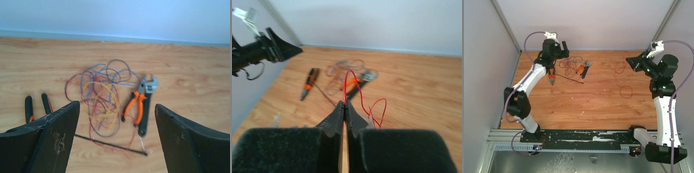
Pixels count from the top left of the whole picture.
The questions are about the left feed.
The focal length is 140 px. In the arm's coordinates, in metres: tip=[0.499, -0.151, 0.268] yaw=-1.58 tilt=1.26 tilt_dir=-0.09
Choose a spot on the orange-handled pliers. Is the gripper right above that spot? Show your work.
Orange-handled pliers: pixel (140, 110)
Going straight down, the gripper lands at: (95, 127)
Gap right in the image ≈ 0.123 m
Gap up in the image ≈ 0.051 m
Image right, in the arm's axes = (cos(yaw), sin(yaw)) = (cos(-1.58), sin(-1.58)) = (-0.009, -1.000)
Image up, in the arm's axes = (-sin(yaw), cos(yaw)) = (1.000, -0.009)
Move = gap right × image right + gap up × image up = 0.123 × (-0.009, -1.000) + 0.051 × (1.000, -0.009) = (0.050, -0.123) m
Target = tip + move = (0.499, -0.151) + (0.050, -0.123) = (0.549, -0.274) m
Distance to move = √(0.050² + (-0.123)²) = 0.133 m
Lined up (within 0.02 m)? 0.133 ≥ 0.02, so no
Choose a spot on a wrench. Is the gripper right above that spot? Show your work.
Wrench: pixel (148, 86)
Going straight down, the gripper lands at: (95, 127)
Gap right in the image ≈ 0.153 m
Gap up in the image ≈ 0.129 m
Image right, in the arm's axes = (cos(yaw), sin(yaw)) = (cos(-1.58), sin(-1.58)) = (-0.009, -1.000)
Image up, in the arm's axes = (-sin(yaw), cos(yaw)) = (1.000, -0.009)
Move = gap right × image right + gap up × image up = 0.153 × (-0.009, -1.000) + 0.129 × (1.000, -0.009) = (0.128, -0.154) m
Target = tip + move = (0.499, -0.151) + (0.128, -0.154) = (0.627, -0.305) m
Distance to move = √(0.128² + (-0.154)²) = 0.200 m
Lined up (within 0.02 m)? 0.200 ≥ 0.02, so no
